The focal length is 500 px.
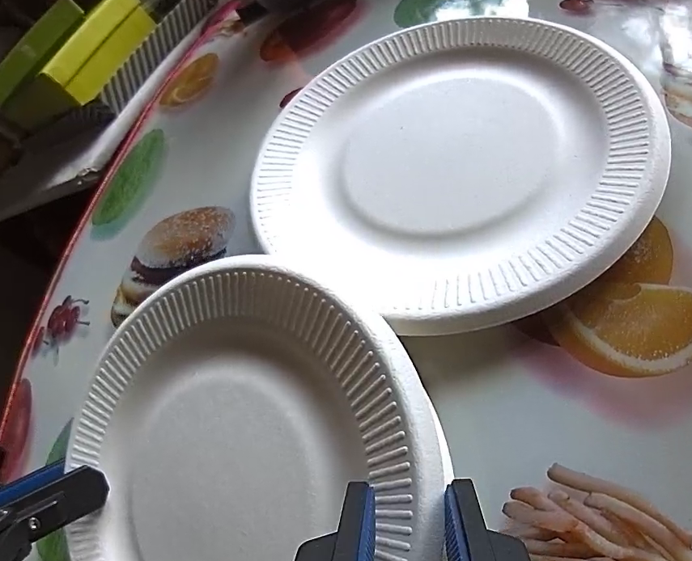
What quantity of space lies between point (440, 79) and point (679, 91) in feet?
0.362

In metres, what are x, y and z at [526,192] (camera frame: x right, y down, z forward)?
(0.066, -0.034, 0.175)

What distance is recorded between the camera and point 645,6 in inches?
8.09

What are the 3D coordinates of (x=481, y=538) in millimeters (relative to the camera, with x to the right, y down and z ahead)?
(26, 51, 87)

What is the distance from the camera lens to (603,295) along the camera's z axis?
0.143 m

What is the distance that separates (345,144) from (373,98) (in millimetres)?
31

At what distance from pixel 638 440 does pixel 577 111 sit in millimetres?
135

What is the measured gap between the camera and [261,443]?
15.9cm

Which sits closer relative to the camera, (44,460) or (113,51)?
(44,460)

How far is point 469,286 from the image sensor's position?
0.157 meters

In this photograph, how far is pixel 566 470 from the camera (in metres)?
0.122

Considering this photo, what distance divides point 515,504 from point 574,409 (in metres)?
0.033

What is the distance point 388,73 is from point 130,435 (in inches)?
8.12

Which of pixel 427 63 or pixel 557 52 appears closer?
pixel 557 52

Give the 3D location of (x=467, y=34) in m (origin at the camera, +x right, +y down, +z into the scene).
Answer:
(0.056, -0.127, 0.225)

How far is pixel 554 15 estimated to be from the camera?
22.9 cm

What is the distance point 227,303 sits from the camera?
7.10 inches

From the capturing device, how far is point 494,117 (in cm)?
19.9

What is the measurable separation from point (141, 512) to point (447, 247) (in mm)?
160

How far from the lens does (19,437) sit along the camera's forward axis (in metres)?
0.287

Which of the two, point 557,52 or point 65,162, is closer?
point 557,52

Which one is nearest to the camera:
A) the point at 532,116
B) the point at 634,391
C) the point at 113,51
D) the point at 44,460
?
the point at 634,391

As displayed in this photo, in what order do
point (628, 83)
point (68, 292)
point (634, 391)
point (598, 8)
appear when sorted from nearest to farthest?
point (634, 391) → point (628, 83) → point (598, 8) → point (68, 292)
